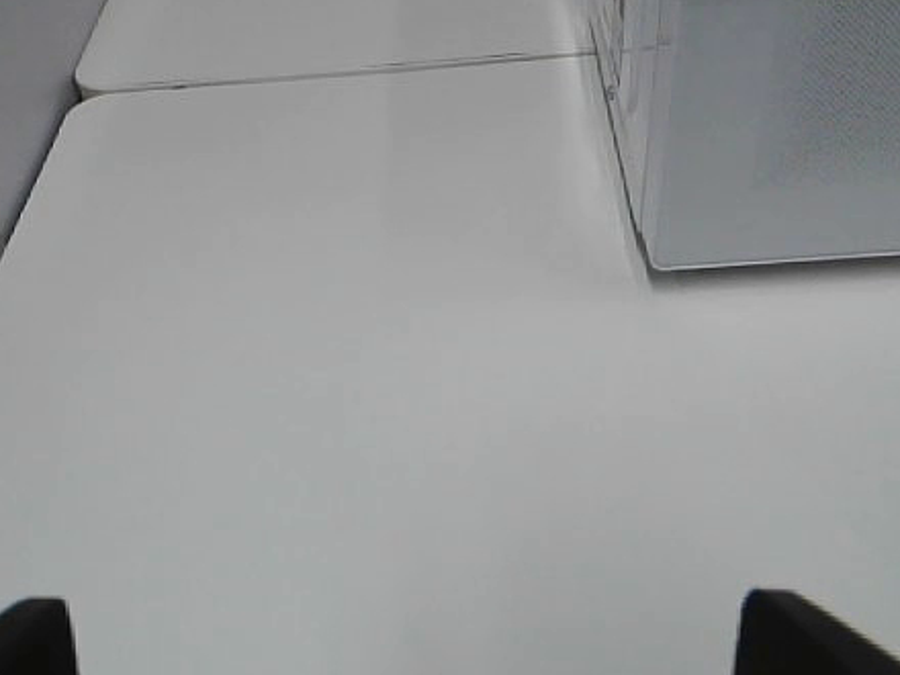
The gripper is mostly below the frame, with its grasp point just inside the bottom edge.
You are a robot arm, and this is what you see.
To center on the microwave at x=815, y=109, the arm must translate right.
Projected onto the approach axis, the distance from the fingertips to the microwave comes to 33.6 cm.
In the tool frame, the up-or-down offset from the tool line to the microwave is 3.6 cm up.
